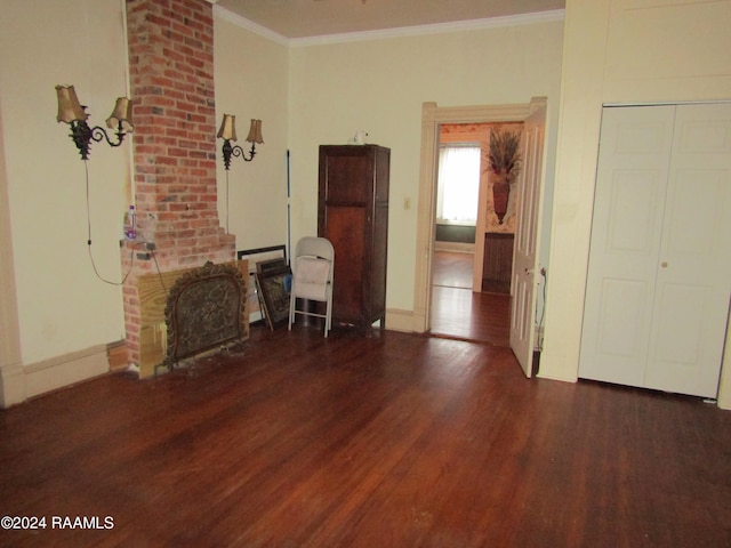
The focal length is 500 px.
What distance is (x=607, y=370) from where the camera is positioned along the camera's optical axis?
4.07m

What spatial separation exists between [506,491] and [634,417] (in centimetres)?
151

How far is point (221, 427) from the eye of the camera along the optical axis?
3.17m

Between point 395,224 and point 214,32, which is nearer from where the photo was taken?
point 214,32

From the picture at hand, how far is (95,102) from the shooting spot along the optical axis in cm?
371

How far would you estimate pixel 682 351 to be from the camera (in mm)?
3838

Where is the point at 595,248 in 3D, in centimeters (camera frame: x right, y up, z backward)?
(185, 21, -399)

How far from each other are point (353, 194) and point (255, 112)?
1386 mm

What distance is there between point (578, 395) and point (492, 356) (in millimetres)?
977

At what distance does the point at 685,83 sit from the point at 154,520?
4334mm

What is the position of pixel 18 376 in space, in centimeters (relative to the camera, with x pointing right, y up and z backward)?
(-236, -70, -337)

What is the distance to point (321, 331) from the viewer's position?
539 cm

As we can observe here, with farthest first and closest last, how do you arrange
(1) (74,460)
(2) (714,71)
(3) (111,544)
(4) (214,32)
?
(4) (214,32), (2) (714,71), (1) (74,460), (3) (111,544)

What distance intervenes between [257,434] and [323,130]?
374 centimetres

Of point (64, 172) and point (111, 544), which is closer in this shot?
point (111, 544)

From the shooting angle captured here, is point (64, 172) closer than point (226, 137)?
Yes

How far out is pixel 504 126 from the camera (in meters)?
8.08

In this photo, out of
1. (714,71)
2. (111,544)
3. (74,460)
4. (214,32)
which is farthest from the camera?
(214,32)

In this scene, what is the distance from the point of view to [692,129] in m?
3.64

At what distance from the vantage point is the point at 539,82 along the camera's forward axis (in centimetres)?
470

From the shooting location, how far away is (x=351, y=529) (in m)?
2.25

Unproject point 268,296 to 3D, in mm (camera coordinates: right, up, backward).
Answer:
(-1049, -242, -5383)

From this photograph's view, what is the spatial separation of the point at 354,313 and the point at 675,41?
11.7 feet
